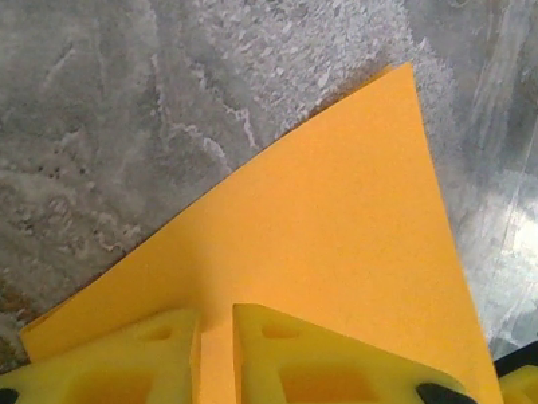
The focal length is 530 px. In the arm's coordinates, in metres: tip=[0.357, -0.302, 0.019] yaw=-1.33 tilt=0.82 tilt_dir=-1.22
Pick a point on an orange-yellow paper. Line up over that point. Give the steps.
Orange-yellow paper: at (328, 231)
Spot straight below the gripper: (208, 330)
Error right in the picture ≈ 0.037 m
Error up in the picture ≈ 0.004 m
Picture right, in the arm's axes = (cos(yaw), sin(yaw)) = (cos(-1.33), sin(-1.33)) = (0.238, -0.971)
Picture up, in the arm's axes = (-sin(yaw), cos(yaw)) = (0.971, 0.238)
Move = error right * picture right + error up * picture up = 0.037 * (0.238, -0.971) + 0.004 * (0.971, 0.238) = (0.013, -0.035) m
Target = tip + move = (0.357, -0.302) + (0.013, -0.035) = (0.370, -0.337) m
Length of the move = sqrt(0.013^2 + (-0.035)^2) = 0.037 m
Lined up to begin with (within 0.02 m)? 0.037 >= 0.02, so no
